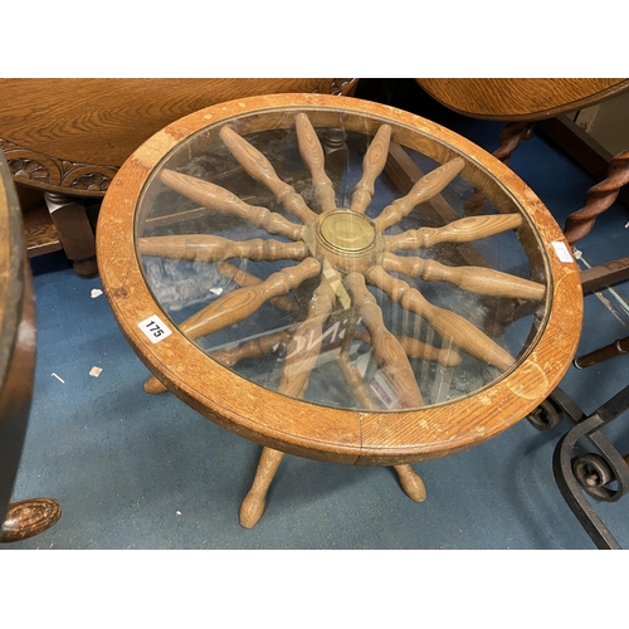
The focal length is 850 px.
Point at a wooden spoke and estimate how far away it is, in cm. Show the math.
Position in the image: (220, 248)
Edges: (137, 245), (308, 252)
Span in the image = sqrt((308 - 137)^2 + (252 - 245)^2) = 171 px
True span: about 20.9 cm
Distance = focal length * true span / span in the image = 850 * 20.9 / 171 = 103.9 cm
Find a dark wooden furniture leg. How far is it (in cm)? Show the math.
Position in the image: (73, 232)
Edges: (57, 193), (92, 276)
Span in the image = sqrt((92 - 57)^2 + (276 - 193)^2) = 90 px
True span: about 14.8 cm
Distance = focal length * true span / span in the image = 850 * 14.8 / 90 = 139.8 cm
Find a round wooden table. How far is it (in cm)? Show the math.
Position in the image: (339, 283)
Edges: (101, 215), (573, 351)
Span in the image = sqrt((573 - 101)^2 + (351 - 215)^2) = 491 px
True span: about 59.8 cm
Distance = focal length * true span / span in the image = 850 * 59.8 / 491 = 103.5 cm
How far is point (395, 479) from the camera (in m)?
1.313
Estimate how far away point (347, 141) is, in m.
1.205
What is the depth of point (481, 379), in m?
0.958
